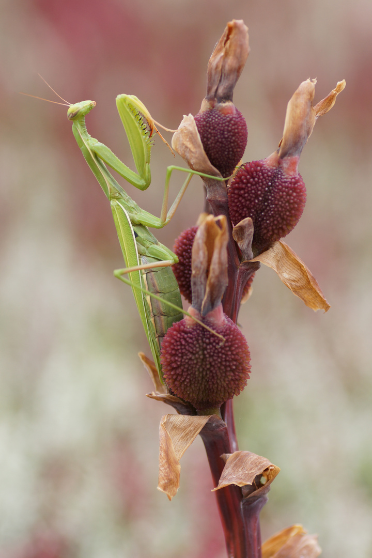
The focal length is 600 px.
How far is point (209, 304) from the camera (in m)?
0.119
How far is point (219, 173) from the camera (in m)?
0.127
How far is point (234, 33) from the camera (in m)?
0.121
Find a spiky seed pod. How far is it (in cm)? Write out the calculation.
Pixel: (205, 361)
Endpoints: (174, 323), (233, 396)
Size in pixels = sqrt((233 - 174)^2 + (396 - 323)^2) = 94 px
Actual size ≈ 1.9 cm
Depth = focal length * actual size / size in pixels = 600 * 1.9 / 94 = 12.1 cm
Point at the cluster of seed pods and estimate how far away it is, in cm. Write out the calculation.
Pixel: (239, 205)
Endpoints: (197, 412), (245, 27)
Size in pixels = sqrt((245 - 197)^2 + (412 - 27)^2) = 388 px
Actual size ≈ 8.0 cm
Depth = focal length * actual size / size in pixels = 600 * 8.0 / 388 = 12.4 cm
